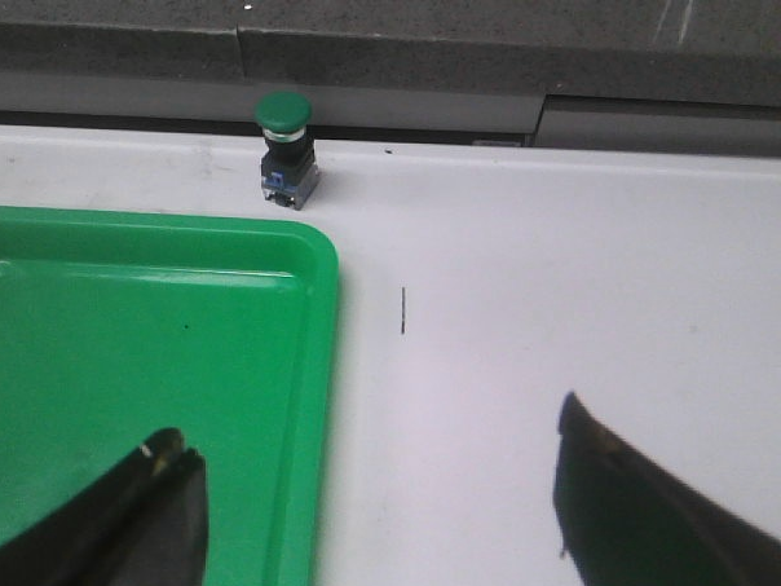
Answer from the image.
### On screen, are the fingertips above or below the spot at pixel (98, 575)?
Above.

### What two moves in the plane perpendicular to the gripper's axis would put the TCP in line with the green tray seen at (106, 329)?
Left: 16.4 centimeters, then down: 8.8 centimeters.

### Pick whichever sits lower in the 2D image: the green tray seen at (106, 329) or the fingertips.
The fingertips.

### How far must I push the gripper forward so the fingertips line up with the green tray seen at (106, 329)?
26.6 centimeters.

